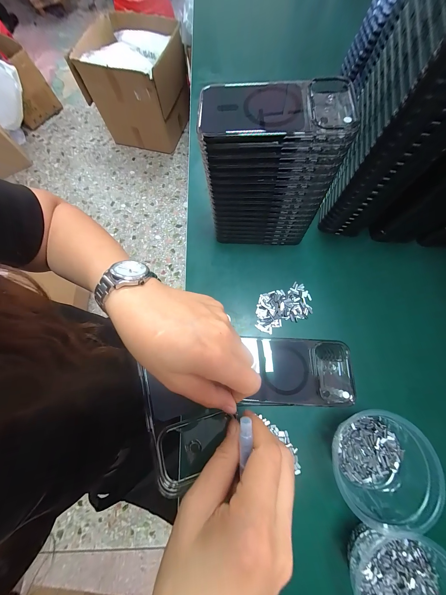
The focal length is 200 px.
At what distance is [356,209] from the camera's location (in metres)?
0.308

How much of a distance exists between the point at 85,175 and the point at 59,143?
0.387 meters

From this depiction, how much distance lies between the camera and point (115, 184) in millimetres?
1362

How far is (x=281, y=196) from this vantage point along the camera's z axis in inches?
9.99

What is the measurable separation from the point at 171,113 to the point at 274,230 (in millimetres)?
1290

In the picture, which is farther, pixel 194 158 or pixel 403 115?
pixel 194 158

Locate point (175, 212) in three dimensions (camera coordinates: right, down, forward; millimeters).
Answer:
(-297, -538, 1281)

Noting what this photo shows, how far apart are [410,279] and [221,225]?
1.167ft

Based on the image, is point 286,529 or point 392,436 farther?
point 392,436

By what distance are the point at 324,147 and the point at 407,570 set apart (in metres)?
0.446

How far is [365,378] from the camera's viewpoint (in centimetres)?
39.2

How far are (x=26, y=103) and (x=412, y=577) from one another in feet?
8.635

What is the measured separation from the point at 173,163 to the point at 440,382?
5.535 ft

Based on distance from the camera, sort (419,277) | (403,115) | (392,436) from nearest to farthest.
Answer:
1. (403,115)
2. (392,436)
3. (419,277)

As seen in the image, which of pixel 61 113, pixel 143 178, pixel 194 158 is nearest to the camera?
pixel 194 158

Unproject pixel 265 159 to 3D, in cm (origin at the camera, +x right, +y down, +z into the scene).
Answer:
(4.4, -14.2, 21.0)

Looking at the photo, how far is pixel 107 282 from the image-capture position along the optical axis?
16.3 centimetres

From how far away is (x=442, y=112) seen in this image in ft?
0.601

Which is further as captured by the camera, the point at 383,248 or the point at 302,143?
the point at 383,248

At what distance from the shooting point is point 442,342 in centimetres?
35.0

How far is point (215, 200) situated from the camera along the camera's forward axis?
26.7 cm

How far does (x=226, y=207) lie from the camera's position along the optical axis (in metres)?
0.278

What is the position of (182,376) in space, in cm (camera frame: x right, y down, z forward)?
(-3.0, 5.9, 15.2)
